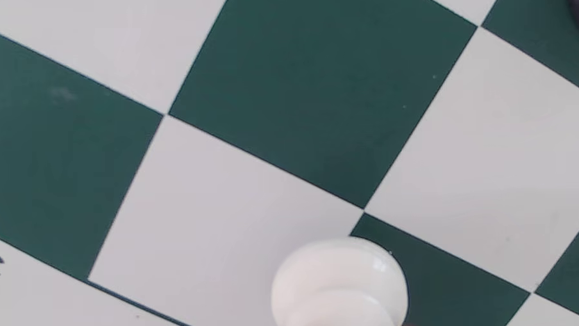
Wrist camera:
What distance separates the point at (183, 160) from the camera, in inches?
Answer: 4.8
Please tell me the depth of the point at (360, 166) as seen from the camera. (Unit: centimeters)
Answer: 12.1
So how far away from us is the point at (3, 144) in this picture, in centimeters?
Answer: 12.0
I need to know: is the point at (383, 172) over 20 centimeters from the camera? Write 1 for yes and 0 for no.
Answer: 0
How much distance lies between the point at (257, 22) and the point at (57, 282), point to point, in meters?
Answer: 0.058
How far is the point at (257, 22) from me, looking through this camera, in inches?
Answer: 4.4
